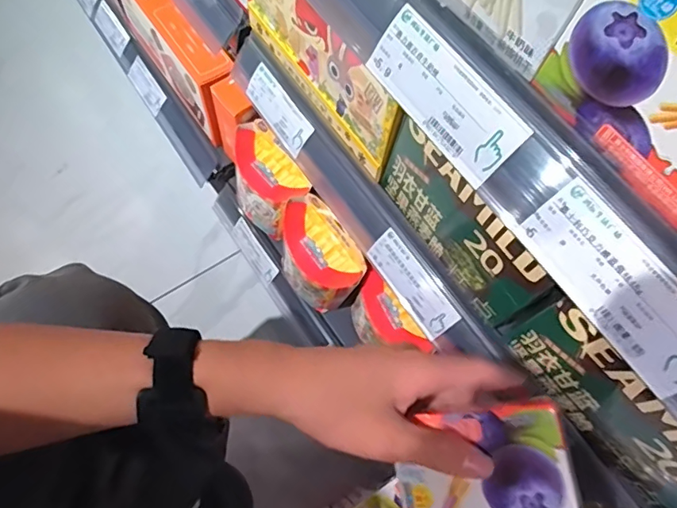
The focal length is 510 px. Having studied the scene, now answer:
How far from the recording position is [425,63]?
261 mm

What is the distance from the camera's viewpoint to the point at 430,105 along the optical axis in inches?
10.39

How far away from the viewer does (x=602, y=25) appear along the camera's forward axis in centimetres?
19.7

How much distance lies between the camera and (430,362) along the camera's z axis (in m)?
0.284

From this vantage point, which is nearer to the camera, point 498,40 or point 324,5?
point 498,40

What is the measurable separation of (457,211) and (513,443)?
0.153 metres

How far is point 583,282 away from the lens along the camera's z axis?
233 millimetres

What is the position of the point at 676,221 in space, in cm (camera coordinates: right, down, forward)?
(13.8, -1.3, 21.3)

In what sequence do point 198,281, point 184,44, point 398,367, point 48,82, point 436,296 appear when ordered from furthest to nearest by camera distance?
point 48,82 → point 198,281 → point 184,44 → point 436,296 → point 398,367

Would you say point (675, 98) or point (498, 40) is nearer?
point (675, 98)

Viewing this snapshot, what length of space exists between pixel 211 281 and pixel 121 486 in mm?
459

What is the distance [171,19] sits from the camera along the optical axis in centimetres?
62.9

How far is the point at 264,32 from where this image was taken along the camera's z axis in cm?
48.4

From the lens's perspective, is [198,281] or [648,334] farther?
[198,281]

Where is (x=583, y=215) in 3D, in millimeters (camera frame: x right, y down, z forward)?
(108, -17, 228)

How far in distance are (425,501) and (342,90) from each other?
0.301m

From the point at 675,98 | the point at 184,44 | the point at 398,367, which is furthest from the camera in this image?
the point at 184,44

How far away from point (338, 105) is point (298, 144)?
0.070m

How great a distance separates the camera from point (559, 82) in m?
0.228

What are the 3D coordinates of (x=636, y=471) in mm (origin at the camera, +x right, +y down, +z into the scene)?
(196, 144, 342)

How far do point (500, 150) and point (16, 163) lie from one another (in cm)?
88.0

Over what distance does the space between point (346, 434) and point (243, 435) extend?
497 millimetres

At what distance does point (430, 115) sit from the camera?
265 millimetres
